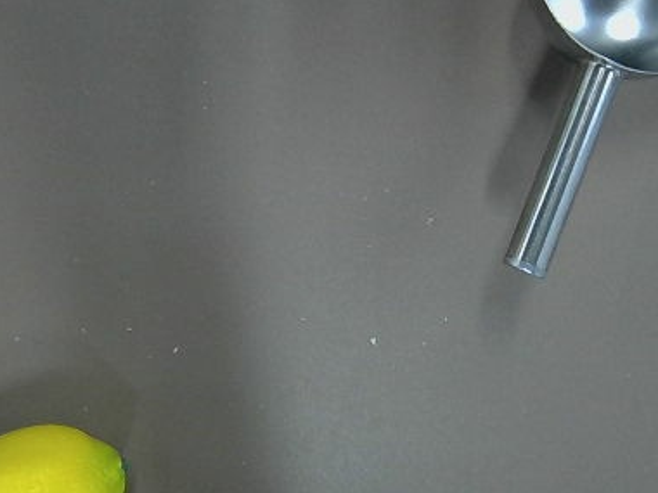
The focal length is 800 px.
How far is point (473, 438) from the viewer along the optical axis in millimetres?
409

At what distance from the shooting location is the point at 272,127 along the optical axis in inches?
14.99

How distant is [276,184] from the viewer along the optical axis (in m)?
0.39

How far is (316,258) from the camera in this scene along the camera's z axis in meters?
0.39

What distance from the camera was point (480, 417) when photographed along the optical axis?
407mm

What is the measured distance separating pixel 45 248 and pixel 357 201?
0.501 ft

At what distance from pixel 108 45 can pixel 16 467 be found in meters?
0.20

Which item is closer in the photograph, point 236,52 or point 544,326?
point 236,52

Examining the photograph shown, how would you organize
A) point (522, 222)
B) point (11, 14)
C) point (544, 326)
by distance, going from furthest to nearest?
point (544, 326) → point (11, 14) → point (522, 222)

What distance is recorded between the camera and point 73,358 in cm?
39.9

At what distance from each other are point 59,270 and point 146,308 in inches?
1.80

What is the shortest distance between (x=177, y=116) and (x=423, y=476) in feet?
0.71

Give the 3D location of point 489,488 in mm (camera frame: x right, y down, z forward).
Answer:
(81, 122, 414)

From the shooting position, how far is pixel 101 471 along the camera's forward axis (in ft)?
1.22

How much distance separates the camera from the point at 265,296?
39.5cm

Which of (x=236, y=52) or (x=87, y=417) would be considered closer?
(x=236, y=52)

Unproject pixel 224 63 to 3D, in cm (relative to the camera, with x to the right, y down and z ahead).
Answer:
(-5.0, -8.7, 37.5)

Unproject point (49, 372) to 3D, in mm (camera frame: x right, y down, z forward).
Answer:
(-138, 62, 400)

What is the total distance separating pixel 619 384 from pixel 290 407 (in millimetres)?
164

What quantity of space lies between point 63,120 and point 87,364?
12.0cm

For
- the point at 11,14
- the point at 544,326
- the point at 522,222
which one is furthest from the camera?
the point at 544,326

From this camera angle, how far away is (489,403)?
1.333 feet

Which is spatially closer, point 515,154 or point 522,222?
point 522,222
